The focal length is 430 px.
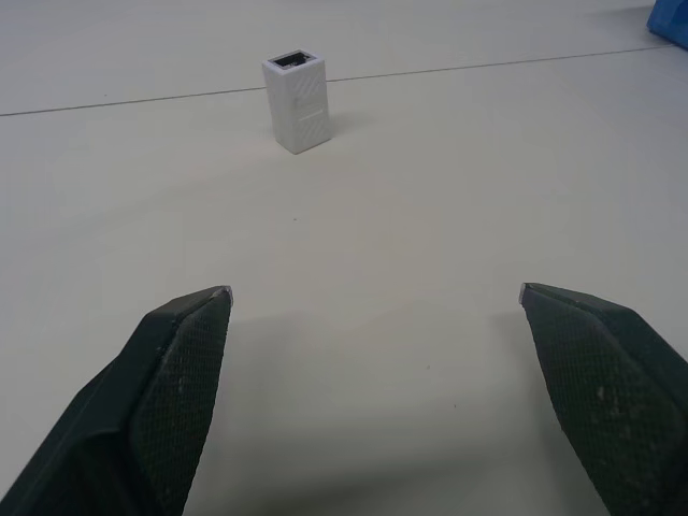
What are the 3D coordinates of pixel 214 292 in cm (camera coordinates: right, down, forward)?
(-2.8, 0.7, 9.0)

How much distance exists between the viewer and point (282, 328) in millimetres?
115

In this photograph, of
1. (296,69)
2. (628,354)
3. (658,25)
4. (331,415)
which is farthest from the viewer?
(658,25)

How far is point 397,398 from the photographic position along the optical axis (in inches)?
4.04

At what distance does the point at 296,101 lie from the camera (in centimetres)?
17.1

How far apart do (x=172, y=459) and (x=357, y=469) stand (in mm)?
42

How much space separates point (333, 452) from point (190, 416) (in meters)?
0.035

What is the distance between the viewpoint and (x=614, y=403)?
6.7 cm

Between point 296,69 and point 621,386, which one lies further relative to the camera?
point 296,69

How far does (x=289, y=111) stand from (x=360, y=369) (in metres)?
0.112

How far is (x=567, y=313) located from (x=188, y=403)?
0.072m

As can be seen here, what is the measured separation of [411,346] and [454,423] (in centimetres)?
2.2

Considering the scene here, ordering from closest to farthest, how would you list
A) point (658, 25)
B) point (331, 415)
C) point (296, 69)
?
point (331, 415)
point (296, 69)
point (658, 25)

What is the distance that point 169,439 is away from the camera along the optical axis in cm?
6.6

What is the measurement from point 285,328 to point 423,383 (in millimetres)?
39

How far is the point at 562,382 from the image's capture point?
0.265ft

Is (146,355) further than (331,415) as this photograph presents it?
No

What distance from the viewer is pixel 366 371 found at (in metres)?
0.107

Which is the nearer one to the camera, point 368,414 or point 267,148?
point 368,414

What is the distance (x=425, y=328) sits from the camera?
11.5cm

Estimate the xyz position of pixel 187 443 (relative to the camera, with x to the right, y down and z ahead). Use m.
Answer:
(-0.027, 0.031, 0.072)

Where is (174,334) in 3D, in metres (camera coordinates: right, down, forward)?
(-0.028, 0.013, 0.071)

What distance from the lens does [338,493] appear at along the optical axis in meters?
0.088
